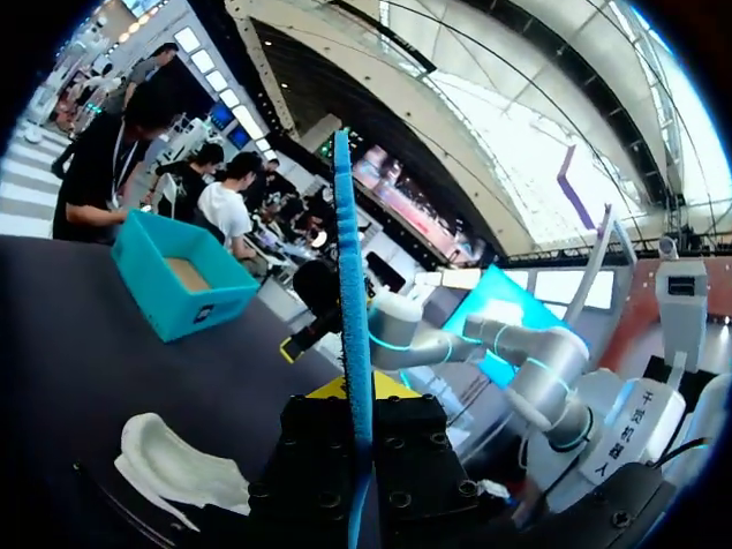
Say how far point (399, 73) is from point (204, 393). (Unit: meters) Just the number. 6.79
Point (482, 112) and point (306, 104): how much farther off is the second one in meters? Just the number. 2.58
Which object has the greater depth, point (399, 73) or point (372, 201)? point (372, 201)
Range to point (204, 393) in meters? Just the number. 0.35
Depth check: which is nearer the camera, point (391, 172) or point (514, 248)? point (514, 248)
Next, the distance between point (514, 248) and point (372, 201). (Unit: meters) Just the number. 4.43
